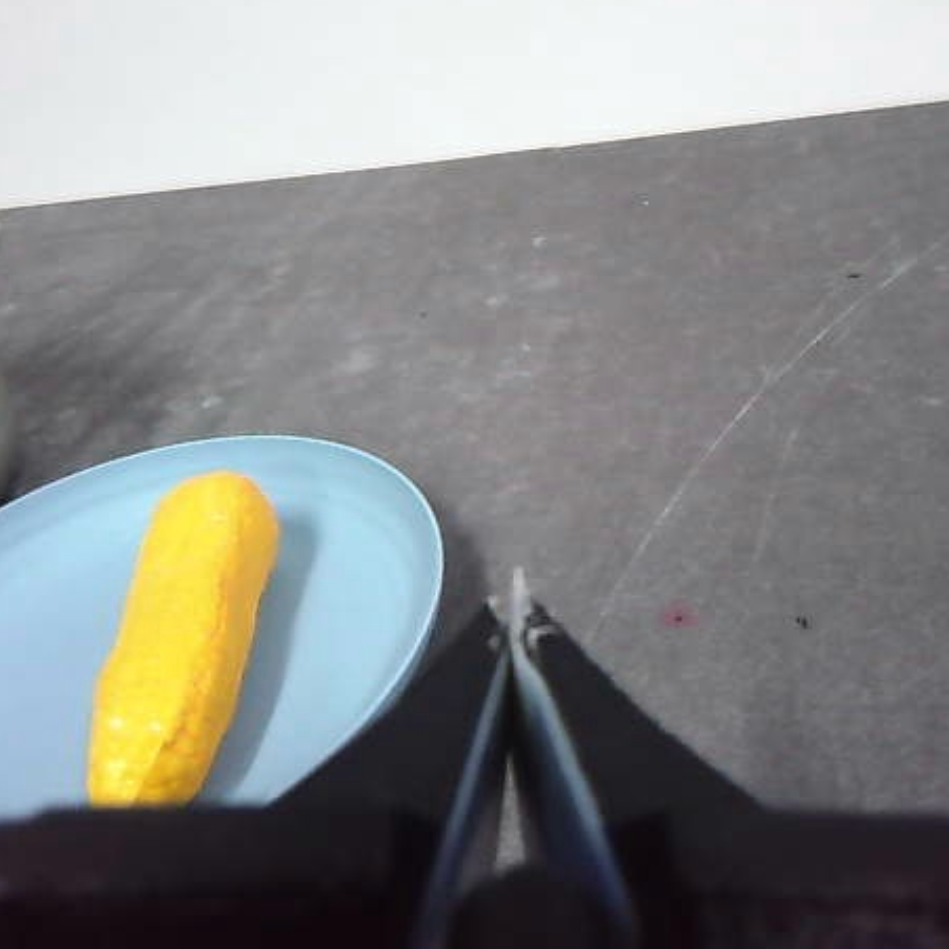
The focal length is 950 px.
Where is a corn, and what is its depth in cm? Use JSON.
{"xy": [184, 632], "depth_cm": 27.0}
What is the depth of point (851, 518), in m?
0.323
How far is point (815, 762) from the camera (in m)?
0.246
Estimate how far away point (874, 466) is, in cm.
34.5
